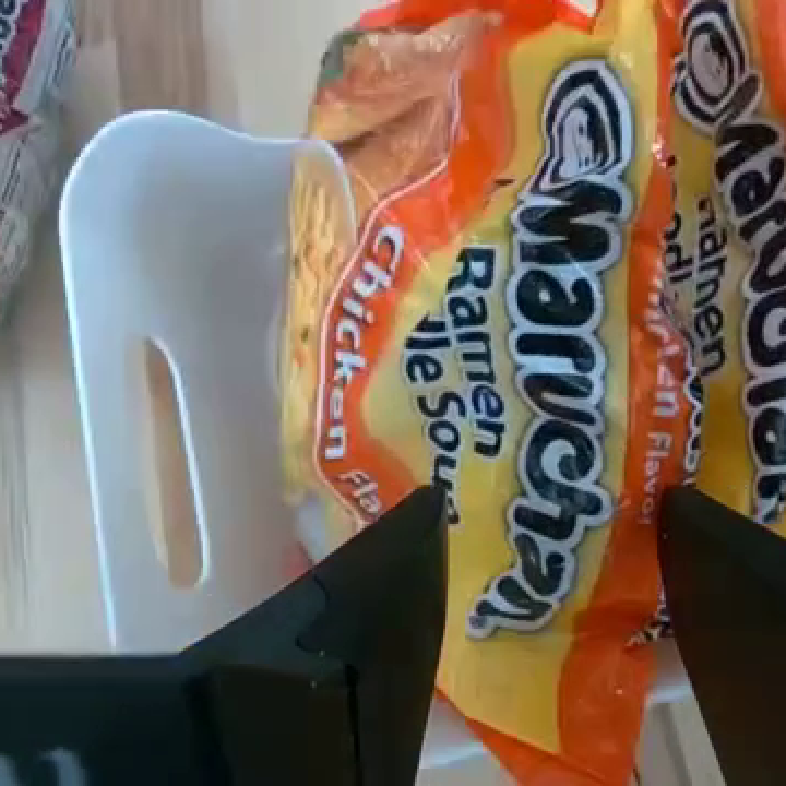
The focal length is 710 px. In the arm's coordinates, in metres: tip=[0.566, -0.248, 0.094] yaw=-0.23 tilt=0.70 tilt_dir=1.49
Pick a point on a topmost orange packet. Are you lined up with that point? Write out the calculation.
Topmost orange packet: pixel (527, 439)
Where the gripper would land if lowered straight down: (558, 519)
Gap right in the image ≈ -0.004 m
Gap up in the image ≈ 0.009 m
Image right, in the arm's axes = (cos(yaw), sin(yaw)) = (cos(-0.23), sin(-0.23)) = (0.974, -0.228)
Image up, in the arm's axes = (-sin(yaw), cos(yaw)) = (0.228, 0.974)
Move = gap right * image right + gap up * image up = -0.004 * (0.974, -0.228) + 0.009 * (0.228, 0.974) = (-0.002, 0.010) m
New position = tip + move = (0.566, -0.248) + (-0.002, 0.010) = (0.564, -0.238) m
Distance to move = sqrt((-0.002)^2 + 0.010^2) = 0.010 m
Lined up (within 0.02 m)? 0.010 < 0.02, so yes
